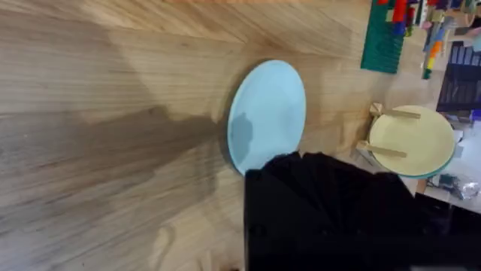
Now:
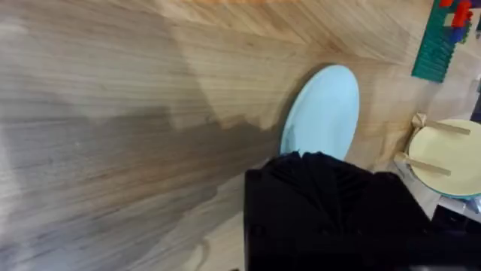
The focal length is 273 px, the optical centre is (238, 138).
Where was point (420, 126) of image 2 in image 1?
[378, 115]
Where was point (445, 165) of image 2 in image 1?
[402, 149]
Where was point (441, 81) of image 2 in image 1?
[395, 72]
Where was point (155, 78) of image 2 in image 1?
[94, 77]
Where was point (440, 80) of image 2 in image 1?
[394, 72]
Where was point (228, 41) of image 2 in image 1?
[163, 43]
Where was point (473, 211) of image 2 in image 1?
[457, 197]
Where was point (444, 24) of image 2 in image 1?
[386, 20]
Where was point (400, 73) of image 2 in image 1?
[348, 66]
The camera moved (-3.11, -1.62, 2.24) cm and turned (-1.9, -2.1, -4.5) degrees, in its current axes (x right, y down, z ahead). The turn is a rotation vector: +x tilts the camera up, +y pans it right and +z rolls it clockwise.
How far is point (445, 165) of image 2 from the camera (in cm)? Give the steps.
Match in image 1: (402, 149)
Lens distortion: small
With the camera's turn undone = (402, 149) rotated by (1.9, 2.1, 4.5) degrees = (415, 154)
Disparity in x = 415 - 445 = -30 px
Pixels from centre = 415 - 238 = 177 px
Depth = (focal length * move right - pixels from centre * move ahead) / disparity = (273 * (-3.11) - 177 * 2.24) / (-30) = (-849.03 - 396.48) / (-30) = -1245.51 / (-30) = 41.5 cm
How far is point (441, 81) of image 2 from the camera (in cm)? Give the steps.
Match in image 1: (395, 72)
Lens distortion: small
With the camera's turn undone = (395, 72) rotated by (1.9, 2.1, 4.5) degrees = (415, 74)
Disparity in x = 415 - 441 = -26 px
Pixels from centre = 415 - 238 = 177 px
Depth = (focal length * move right - pixels from centre * move ahead) / disparity = (273 * (-3.11) - 177 * 2.24) / (-26) = (-849.03 - 396.48) / (-26) = -1245.51 / (-26) = 47.9 cm
